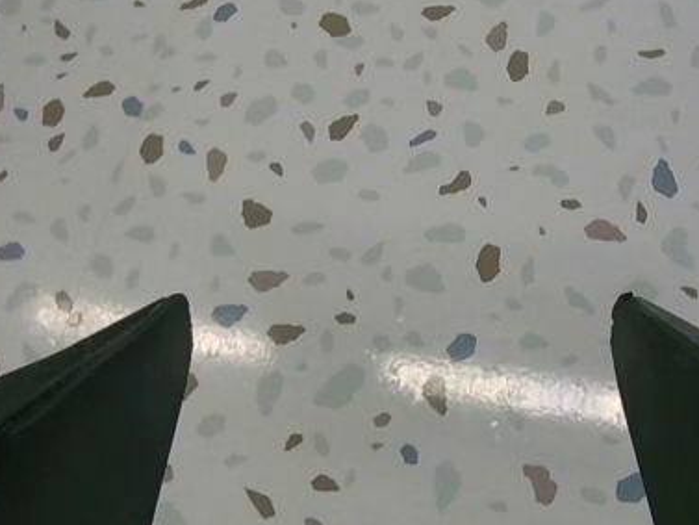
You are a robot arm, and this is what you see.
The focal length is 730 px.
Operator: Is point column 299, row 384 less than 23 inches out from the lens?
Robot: Yes
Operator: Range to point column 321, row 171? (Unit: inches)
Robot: Approx. 15.8 inches
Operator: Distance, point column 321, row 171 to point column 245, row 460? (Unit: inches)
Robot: Approx. 6.1 inches
